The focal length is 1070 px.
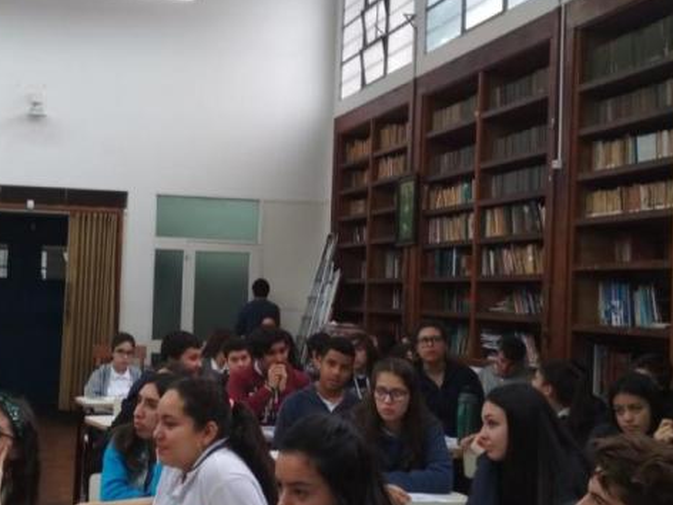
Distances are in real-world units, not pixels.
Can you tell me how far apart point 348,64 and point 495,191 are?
402 cm

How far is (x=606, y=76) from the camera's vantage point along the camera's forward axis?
22.6ft

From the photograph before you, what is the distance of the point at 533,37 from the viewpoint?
769cm

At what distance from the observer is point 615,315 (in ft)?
22.8

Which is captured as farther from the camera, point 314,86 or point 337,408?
point 314,86

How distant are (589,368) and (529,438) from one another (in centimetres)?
378

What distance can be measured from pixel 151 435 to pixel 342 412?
1.50m

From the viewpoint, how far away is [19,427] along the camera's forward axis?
3.02 metres

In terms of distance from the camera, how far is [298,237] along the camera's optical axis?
12.2 m

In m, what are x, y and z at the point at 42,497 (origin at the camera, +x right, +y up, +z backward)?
(-2.00, -1.66, -7.12)

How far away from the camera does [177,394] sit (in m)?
3.09

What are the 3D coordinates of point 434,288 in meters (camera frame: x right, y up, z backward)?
(0.86, -0.32, -9.57)

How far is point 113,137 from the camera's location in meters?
11.6

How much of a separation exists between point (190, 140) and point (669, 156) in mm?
6633

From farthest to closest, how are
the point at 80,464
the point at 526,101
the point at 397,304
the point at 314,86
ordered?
the point at 314,86, the point at 397,304, the point at 526,101, the point at 80,464

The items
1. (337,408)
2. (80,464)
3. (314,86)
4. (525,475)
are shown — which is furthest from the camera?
(314,86)

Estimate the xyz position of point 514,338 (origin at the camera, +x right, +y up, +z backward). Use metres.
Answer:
(1.15, -0.56, -7.09)

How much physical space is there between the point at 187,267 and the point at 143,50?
8.10 feet

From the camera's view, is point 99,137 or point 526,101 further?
point 99,137

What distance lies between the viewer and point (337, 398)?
5396mm

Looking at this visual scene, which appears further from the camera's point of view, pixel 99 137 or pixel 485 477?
pixel 99 137

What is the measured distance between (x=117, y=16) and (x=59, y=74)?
3.08 feet

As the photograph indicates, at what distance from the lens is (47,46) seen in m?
11.5
